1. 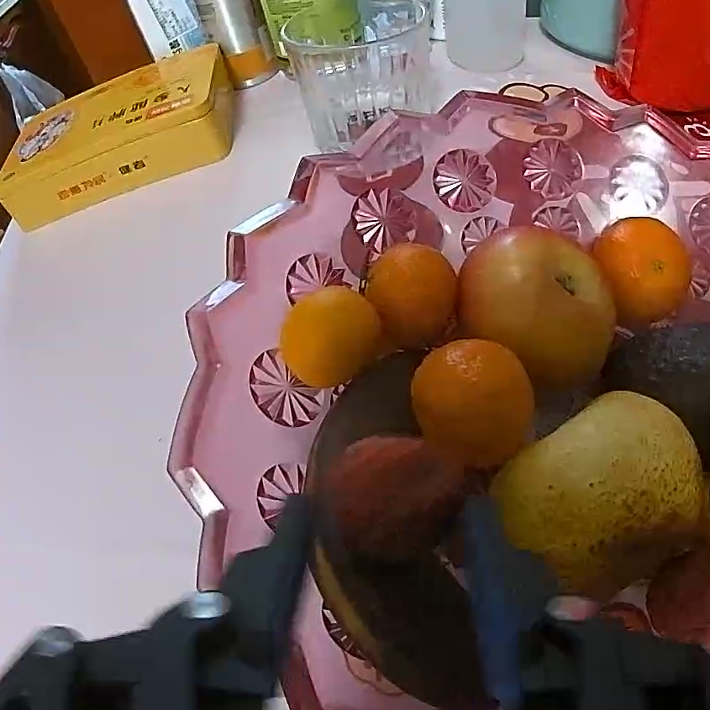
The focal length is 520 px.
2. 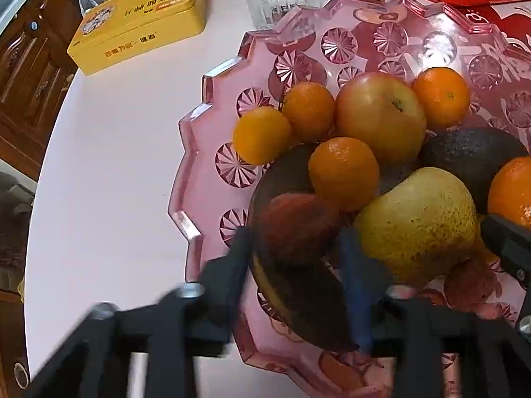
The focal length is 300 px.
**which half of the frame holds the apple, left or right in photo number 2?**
Right

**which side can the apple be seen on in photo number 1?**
Right

